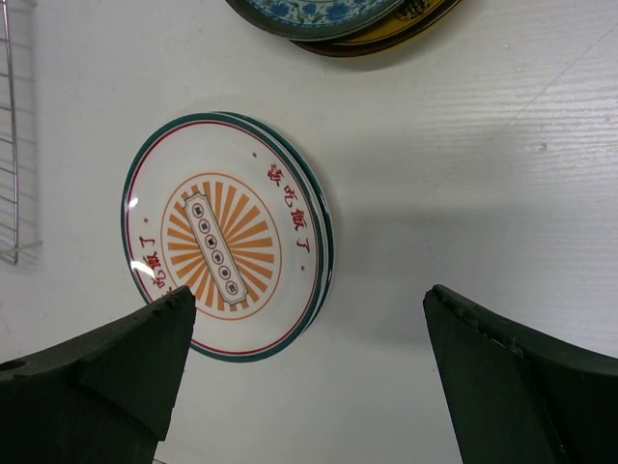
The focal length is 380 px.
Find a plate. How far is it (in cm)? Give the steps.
Pixel: (222, 219)
Endpoints: (140, 150), (310, 320)
Span in the image = √((310 - 140)² + (320 - 150)²) = 240 px
True span ≈ 17.5 cm
Distance = focal length · true span / span in the image = 380 · 17.5 / 240 = 27.7 cm
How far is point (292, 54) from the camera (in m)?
0.244
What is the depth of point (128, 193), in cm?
29.4
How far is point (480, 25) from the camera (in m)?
0.196
